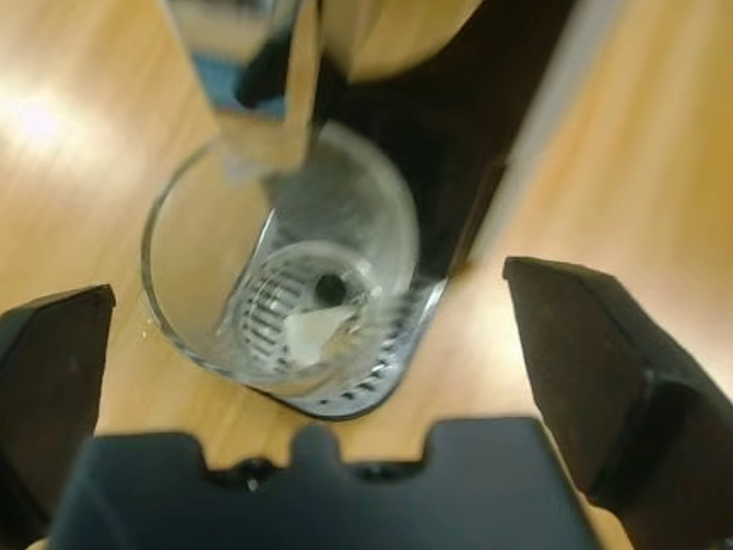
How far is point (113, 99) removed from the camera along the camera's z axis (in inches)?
11.01

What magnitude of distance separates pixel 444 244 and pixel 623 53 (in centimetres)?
16.2

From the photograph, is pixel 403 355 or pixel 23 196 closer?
pixel 403 355

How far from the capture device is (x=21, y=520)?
2.95 inches

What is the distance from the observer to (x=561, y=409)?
0.100 metres

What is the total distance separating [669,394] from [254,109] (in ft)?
0.260

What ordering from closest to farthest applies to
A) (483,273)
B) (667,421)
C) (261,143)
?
1. (667,421)
2. (261,143)
3. (483,273)

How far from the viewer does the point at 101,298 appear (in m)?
0.109

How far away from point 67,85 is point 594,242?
0.292m

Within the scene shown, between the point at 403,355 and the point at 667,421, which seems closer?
the point at 667,421

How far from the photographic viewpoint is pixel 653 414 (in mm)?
79

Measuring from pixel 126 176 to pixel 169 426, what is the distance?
135 mm

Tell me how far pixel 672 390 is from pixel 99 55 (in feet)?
1.064

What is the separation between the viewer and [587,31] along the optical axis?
95 millimetres

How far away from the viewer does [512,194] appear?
0.181m

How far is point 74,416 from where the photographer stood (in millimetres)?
91

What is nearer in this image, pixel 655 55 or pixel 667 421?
pixel 667 421

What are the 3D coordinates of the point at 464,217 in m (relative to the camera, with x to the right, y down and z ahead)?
(0.031, -0.018, 0.167)

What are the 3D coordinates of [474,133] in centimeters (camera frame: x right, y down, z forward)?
(2.5, -3.3, 12.8)

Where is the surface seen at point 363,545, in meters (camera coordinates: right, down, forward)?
(0.000, 0.025, 0.045)

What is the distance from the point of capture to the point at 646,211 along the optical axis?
24.8 centimetres

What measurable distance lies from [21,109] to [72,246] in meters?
0.096

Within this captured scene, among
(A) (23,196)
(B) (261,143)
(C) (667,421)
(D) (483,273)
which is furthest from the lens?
(A) (23,196)
